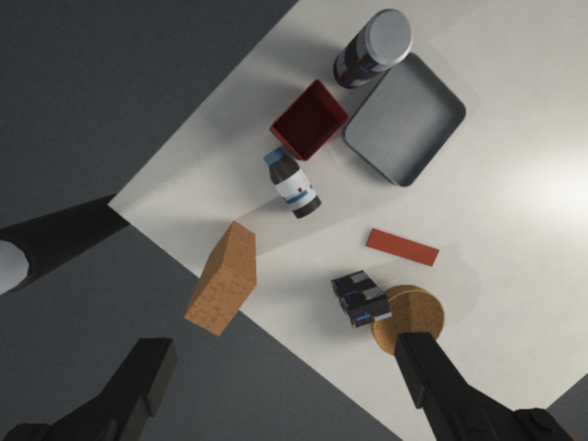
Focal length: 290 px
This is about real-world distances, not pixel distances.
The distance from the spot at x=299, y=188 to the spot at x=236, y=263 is 157 millimeters.
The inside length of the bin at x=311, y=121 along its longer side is 82 millimeters.
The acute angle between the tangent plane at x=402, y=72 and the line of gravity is 90°.
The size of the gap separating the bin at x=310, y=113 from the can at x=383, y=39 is 34 millimeters.
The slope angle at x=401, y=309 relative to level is 0°.
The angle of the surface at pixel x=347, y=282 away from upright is 0°.
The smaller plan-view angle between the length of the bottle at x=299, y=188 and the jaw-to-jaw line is 57°.
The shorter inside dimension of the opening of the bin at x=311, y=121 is 63 millimeters.
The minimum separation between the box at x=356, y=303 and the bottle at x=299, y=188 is 134 millimeters.
